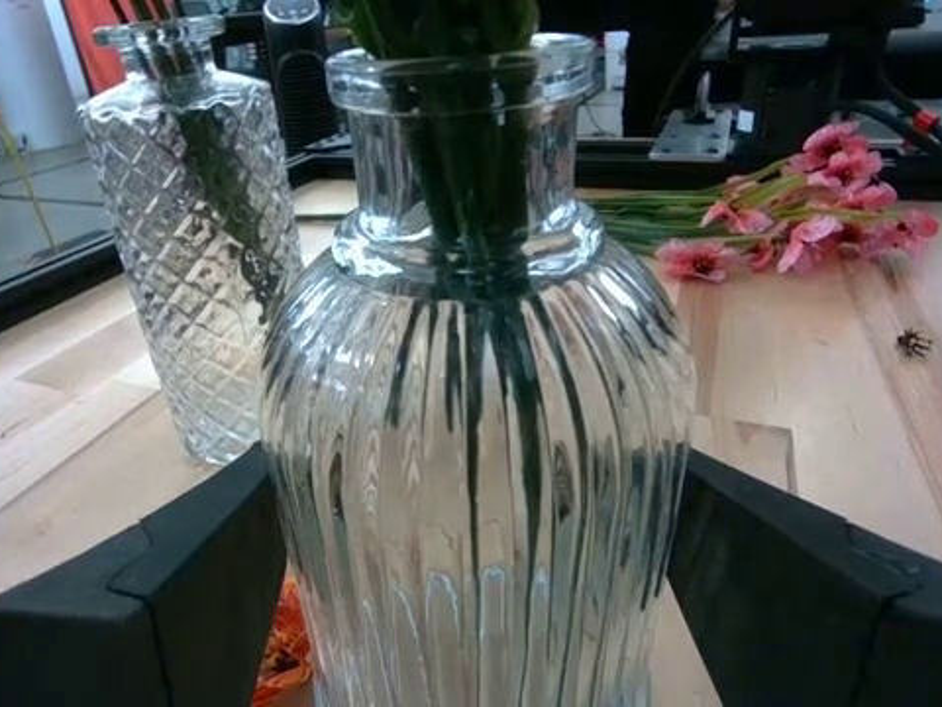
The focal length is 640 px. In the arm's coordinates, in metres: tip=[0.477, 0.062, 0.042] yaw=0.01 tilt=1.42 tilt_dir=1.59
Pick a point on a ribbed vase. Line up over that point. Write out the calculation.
Ribbed vase: at (481, 452)
Where the gripper would land: (479, 694)
Error right in the picture ≈ 0.000 m
Error up in the picture ≈ -0.027 m, ignoring height (the point only appears above the landing spot because of the viewpoint)
Picture right, in the arm's axes = (cos(yaw), sin(yaw)) = (cos(0.01), sin(0.01)) = (1.000, 0.010)
Picture up, in the arm's axes = (-sin(yaw), cos(yaw)) = (-0.010, 1.000)
Move = error right × picture right + error up × picture up = 0.000 × (1.000, 0.010) + (-0.027) × (-0.010, 1.000) = (0.000, -0.027) m
New position = tip + move = (0.477, 0.062) + (0.000, -0.027) = (0.477, 0.035) m
Distance to move = √(0.000² + (-0.027)²) = 0.027 m
Lined up already (within 0.02 m)? 0.027 ≥ 0.02, so no
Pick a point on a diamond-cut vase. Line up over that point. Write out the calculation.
Diamond-cut vase: at (185, 234)
Where the gripper would land: (479, 694)
Error right in the picture ≈ -0.075 m
Error up in the picture ≈ 0.088 m
Picture right, in the arm's axes = (cos(yaw), sin(yaw)) = (cos(0.01), sin(0.01)) = (1.000, 0.010)
Picture up, in the arm's axes = (-sin(yaw), cos(yaw)) = (-0.010, 1.000)
Move = error right × picture right + error up × picture up = -0.075 × (1.000, 0.010) + 0.088 × (-0.010, 1.000) = (-0.076, 0.087) m
New position = tip + move = (0.477, 0.062) + (-0.076, 0.087) = (0.401, 0.149) m
Distance to move = √((-0.076)² + 0.087²) = 0.116 m
Lined up already (within 0.02 m)? 0.116 ≥ 0.02, so no
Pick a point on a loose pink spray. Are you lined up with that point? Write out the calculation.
Loose pink spray: at (784, 207)
Where the gripper would land: (479, 694)
Error right in the picture ≈ 0.173 m
Error up in the picture ≈ 0.231 m
Picture right, in the arm's axes = (cos(yaw), sin(yaw)) = (cos(0.01), sin(0.01)) = (1.000, 0.010)
Picture up, in the arm's axes = (-sin(yaw), cos(yaw)) = (-0.010, 1.000)
Move = error right × picture right + error up × picture up = 0.173 × (1.000, 0.010) + 0.231 × (-0.010, 1.000) = (0.171, 0.233) m
New position = tip + move = (0.477, 0.062) + (0.171, 0.233) = (0.648, 0.295) m
Distance to move = √(0.171² + 0.233²) = 0.289 m
Lined up (within 0.02 m)? 0.289 ≥ 0.02, so no
